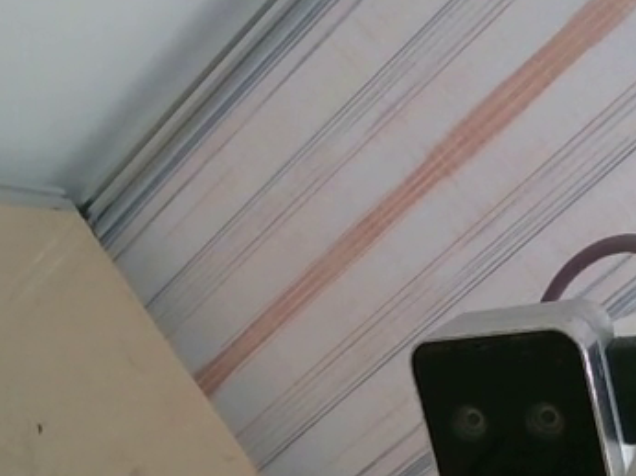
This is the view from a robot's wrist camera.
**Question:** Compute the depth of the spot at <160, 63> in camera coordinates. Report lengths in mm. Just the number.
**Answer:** 873

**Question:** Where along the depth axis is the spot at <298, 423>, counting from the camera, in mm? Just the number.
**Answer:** 788

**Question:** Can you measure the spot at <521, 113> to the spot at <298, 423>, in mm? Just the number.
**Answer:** 407

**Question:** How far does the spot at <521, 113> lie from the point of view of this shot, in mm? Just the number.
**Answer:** 717

